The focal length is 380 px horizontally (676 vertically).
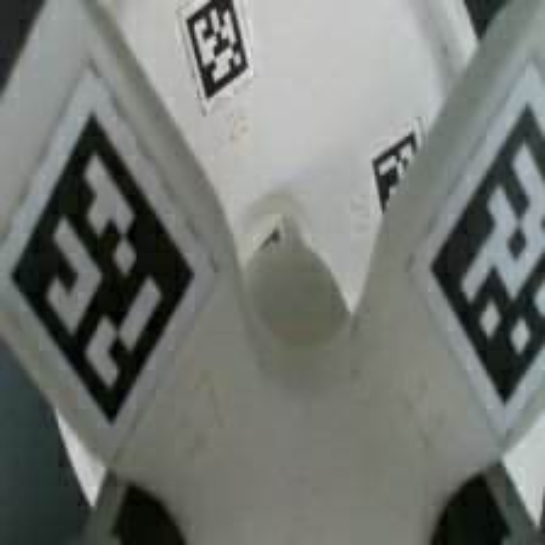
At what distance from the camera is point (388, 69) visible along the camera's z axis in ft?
0.558

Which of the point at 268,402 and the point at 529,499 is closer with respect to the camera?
the point at 268,402

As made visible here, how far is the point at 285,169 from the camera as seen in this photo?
6.79 inches

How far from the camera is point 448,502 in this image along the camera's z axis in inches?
2.53

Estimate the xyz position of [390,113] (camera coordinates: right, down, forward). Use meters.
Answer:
(0.051, -0.039, 0.173)

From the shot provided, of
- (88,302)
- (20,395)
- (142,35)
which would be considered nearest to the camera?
(88,302)

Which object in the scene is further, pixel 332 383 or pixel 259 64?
pixel 259 64

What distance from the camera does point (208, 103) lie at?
166 mm

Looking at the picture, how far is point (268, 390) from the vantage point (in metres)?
0.061

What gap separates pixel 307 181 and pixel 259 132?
2.5cm

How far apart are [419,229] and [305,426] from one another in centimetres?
2.5

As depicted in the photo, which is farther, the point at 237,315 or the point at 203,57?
the point at 203,57

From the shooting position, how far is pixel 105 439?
5.8 centimetres

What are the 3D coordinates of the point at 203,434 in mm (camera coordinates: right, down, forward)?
(-12, 15, 61)

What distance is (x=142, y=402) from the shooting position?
5.8cm

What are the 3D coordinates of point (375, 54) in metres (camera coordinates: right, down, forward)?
(0.044, -0.053, 0.169)

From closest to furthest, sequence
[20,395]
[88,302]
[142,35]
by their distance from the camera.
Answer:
[88,302] < [142,35] < [20,395]

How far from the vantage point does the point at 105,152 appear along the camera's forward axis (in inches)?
1.98

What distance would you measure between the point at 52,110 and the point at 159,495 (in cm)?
3.6

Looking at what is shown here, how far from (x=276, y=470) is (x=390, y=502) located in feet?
0.063

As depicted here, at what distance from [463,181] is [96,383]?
5.4cm

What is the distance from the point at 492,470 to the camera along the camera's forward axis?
0.210 feet
